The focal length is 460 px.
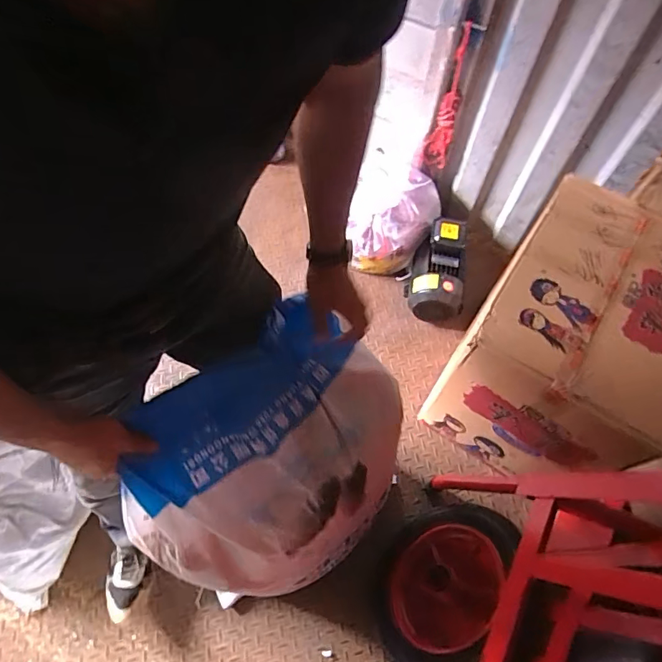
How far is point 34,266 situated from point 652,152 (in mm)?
1344

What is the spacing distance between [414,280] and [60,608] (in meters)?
1.257

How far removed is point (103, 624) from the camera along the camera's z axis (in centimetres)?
109.4

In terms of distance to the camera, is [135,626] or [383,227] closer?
[135,626]

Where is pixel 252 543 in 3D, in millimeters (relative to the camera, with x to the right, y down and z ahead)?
(-116, 312, 680)

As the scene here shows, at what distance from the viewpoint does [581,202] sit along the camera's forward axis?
44.07 inches

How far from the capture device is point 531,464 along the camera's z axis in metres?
1.109

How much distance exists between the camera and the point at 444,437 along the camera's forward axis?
4.400 feet

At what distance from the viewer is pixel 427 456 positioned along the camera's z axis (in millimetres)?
1318

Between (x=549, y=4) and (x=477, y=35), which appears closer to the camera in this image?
(x=549, y=4)

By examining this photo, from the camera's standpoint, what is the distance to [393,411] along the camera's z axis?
0.772m

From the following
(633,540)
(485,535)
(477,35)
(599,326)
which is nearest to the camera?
(633,540)

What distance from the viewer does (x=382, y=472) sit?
30.20 inches

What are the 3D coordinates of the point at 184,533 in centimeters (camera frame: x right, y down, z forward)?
(-20.4, 28.4, 64.9)

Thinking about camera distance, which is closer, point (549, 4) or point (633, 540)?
point (633, 540)

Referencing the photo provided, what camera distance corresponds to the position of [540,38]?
1111 millimetres

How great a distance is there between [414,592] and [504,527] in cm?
25.2

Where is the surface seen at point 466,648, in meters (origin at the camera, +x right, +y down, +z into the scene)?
(0.269, 0.631, 0.922)

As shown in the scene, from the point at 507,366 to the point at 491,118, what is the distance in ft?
2.681

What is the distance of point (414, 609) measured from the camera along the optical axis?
102.9 cm

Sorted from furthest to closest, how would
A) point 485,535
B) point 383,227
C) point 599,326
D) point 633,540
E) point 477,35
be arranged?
point 383,227, point 477,35, point 485,535, point 599,326, point 633,540

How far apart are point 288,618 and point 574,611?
0.639m

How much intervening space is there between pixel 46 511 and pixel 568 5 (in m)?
1.666
